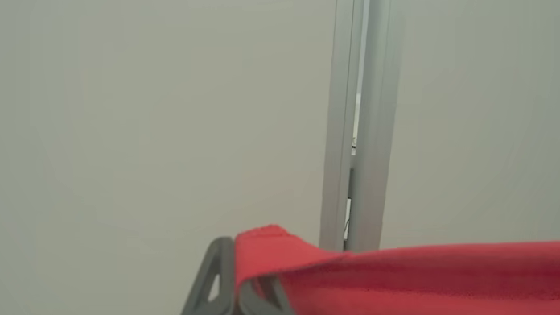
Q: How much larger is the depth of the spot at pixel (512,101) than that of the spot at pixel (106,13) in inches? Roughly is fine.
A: 4 inches
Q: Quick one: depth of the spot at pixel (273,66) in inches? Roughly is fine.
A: 17 inches
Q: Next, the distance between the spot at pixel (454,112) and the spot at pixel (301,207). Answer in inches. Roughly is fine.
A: 8 inches
